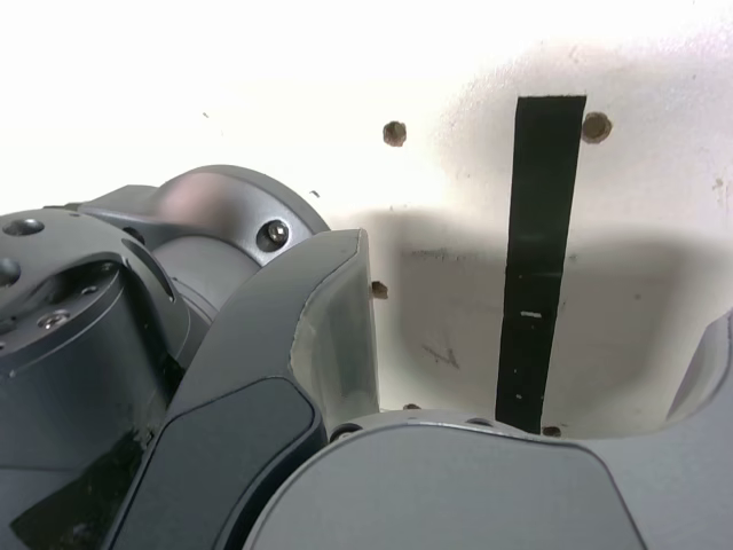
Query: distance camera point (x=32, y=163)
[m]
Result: 0.220 metres
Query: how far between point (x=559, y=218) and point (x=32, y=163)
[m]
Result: 0.245 metres
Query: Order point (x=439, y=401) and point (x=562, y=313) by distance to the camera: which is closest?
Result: point (x=562, y=313)
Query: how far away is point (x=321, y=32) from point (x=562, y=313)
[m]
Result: 0.134 metres
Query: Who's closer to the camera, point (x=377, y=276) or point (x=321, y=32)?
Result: point (x=321, y=32)
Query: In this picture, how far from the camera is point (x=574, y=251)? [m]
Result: 0.159 metres
